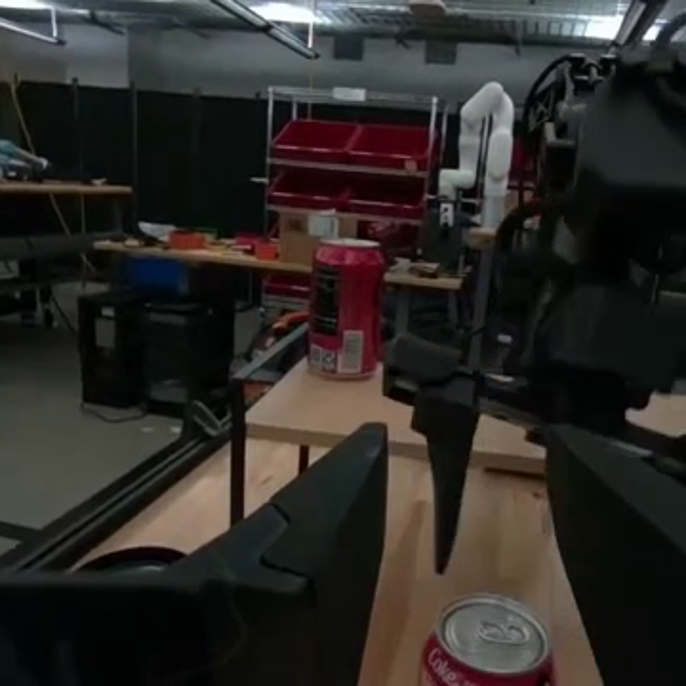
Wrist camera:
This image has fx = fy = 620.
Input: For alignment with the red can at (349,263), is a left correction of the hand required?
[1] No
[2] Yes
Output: [2]
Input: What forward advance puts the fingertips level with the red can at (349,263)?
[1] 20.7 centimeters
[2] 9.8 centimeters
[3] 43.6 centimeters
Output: [3]
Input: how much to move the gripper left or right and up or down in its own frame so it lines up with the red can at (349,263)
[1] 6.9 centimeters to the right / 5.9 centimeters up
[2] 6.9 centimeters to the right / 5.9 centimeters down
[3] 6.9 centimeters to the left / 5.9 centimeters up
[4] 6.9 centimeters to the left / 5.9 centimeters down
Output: [4]
